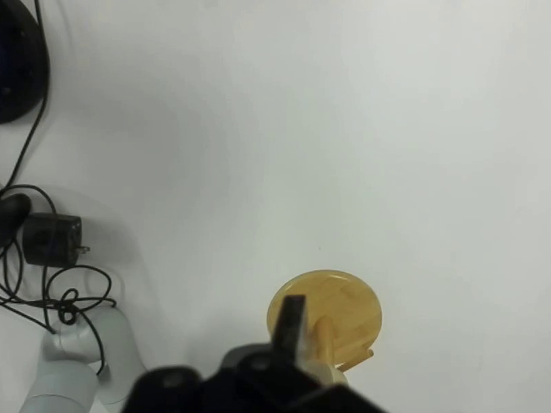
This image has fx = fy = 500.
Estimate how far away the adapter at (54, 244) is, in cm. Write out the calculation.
Actual size ≈ 6.9 cm
Edge pixels: (52, 267), (57, 214)
Size in pixels = sqrt((57 - 52)^2 + (267 - 214)^2) = 53 px
Depth = focal length * actual size / size in pixels = 500 * 6.9 / 53 = 65.1 cm
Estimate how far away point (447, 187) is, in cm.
64.5
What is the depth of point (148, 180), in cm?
62.6
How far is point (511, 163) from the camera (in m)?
0.63
